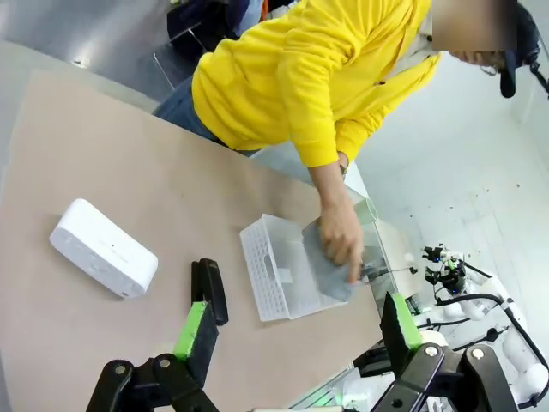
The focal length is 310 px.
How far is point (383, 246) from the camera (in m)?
2.204
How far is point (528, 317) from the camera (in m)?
2.676
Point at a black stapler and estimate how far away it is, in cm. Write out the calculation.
Pixel: (207, 283)
Edges: (191, 295), (223, 290)
Apparent size = √((223 - 191)² + (295 - 290)²) = 32 px
Physical size ≈ 5.3 cm
Distance from the camera = focal length × physical size / apparent size = 310 × 5.3 / 32 = 51.3 cm
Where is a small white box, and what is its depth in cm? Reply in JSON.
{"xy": [87, 238], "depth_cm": 29.8}
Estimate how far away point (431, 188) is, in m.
3.812
